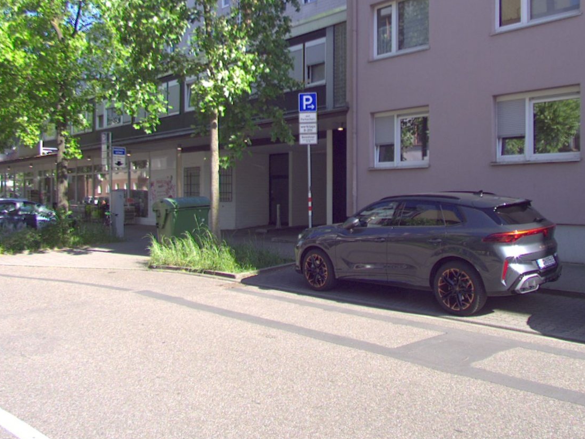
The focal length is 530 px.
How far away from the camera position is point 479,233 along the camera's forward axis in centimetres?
684

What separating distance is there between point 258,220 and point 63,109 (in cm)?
923

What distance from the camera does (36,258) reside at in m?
14.9

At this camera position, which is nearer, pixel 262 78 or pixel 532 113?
pixel 532 113

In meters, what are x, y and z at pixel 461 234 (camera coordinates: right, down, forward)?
(2.26, 0.19, 6.92)

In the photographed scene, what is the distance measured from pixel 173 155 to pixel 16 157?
1521cm

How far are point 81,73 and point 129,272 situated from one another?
25.1 feet

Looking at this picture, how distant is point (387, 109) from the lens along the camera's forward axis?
42.6ft

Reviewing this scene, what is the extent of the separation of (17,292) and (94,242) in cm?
833

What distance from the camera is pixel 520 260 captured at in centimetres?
645

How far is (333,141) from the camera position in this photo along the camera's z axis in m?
17.2

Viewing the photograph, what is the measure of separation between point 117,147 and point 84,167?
8829mm

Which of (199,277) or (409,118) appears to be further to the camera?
(409,118)

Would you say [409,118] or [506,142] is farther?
[409,118]

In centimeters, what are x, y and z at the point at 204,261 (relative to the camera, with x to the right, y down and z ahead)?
(-193, 89, 1187)

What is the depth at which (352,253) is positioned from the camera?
8.41 metres

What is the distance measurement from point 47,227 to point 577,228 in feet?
47.6

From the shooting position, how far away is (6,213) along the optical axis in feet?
63.9

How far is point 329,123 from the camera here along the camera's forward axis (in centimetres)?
1528

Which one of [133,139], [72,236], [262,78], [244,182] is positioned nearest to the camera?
[262,78]

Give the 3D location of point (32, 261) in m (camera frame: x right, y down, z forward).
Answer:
(-6.76, 1.05, 14.34)

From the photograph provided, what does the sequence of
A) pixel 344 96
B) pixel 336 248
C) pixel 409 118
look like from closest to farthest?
pixel 336 248 < pixel 409 118 < pixel 344 96

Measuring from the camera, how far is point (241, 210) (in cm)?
2286
